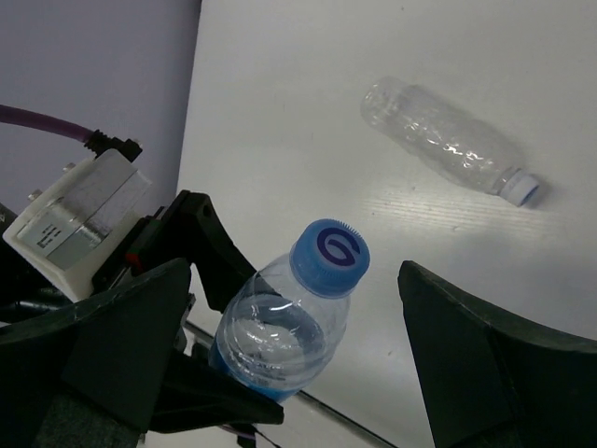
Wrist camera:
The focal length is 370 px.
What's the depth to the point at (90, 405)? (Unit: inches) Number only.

3.3

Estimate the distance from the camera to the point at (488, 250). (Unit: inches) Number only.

15.4

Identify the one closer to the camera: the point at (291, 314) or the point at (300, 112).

point at (291, 314)

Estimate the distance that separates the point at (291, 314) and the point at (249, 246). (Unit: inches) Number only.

18.5

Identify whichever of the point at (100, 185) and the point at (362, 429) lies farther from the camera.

point at (362, 429)

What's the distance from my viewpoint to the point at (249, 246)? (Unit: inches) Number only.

25.2

